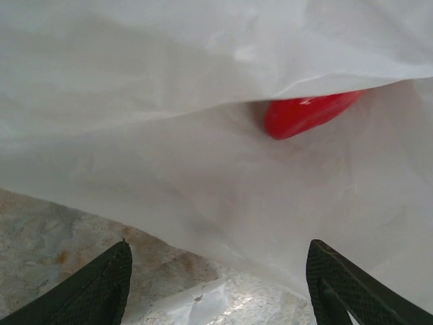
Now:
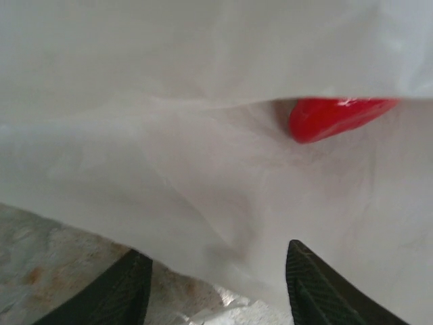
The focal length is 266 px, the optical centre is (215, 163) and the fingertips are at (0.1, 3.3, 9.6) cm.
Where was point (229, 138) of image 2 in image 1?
[214, 139]
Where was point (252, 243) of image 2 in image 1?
[237, 225]
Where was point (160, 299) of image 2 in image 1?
[164, 275]
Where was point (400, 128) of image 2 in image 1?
[372, 121]
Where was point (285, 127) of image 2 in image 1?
[263, 127]
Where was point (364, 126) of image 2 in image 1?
[332, 121]
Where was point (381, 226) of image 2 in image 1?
[362, 209]
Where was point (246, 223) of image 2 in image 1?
[232, 208]
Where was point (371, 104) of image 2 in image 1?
[328, 101]
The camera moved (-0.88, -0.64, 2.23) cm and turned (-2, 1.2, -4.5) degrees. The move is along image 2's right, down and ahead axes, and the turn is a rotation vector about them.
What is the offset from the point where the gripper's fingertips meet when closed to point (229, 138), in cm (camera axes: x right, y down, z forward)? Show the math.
In image 1: (214, 139)
Lens distortion: small
Corrected for the turn = (214, 139) rotated by (2, -1.2, 4.5) degrees = (211, 129)
Disparity in x = 211 - 229 = -18 px
Pixels from centre = 211 - 215 = -4 px
Depth = (focal length * move right - pixels from centre * move ahead) / disparity = (266 * (-0.88) - (-4) * 2.23) / (-18) = (-234.08 - (-8.92)) / (-18) = -225.16 / (-18) = 12.5 cm
Right of the camera = (x - centre x) * depth / focal length = (229 - 215) * 12.5 / 266 = 0.7 cm
Down from the camera = (y - centre y) * depth / focal length = (138 - 163) * 12.5 / 266 = -1.2 cm
From the fingertips = (right, down, depth) - fingertips = (0.7, -1.2, 12.5) - (0.1, 3.3, 9.6) = (0.6, -4.5, 2.9) cm
Would closing now pinch that exact spot? no
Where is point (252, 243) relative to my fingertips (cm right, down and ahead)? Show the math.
In image 1: (237, 225)
Lens distortion: small
Corrected for the turn = (237, 225) rotated by (2, -1.2, 4.5) degrees = (227, 217)
Disparity in y = 217 - 243 = -26 px
Pixels from centre = 217 - 163 = 54 px
Depth = (focal length * move down - pixels from centre * move ahead) / disparity = (266 * (-0.64) - 54 * 2.23) / (-26) = (-170.24 - 120.42) / (-26) = -290.66 / (-26) = 11.2 cm
Right of the camera = (x - centre x) * depth / focal length = (252 - 215) * 11.2 / 266 = 1.6 cm
Down from the camera = (y - centre y) * depth / focal length = (243 - 163) * 11.2 / 266 = 3.4 cm
From the fingertips = (right, down, depth) - fingertips = (1.6, 3.4, 11.2) - (0.1, 3.3, 9.6) = (1.5, 0.1, 1.6) cm
Would closing now pinch that exact spot? maybe
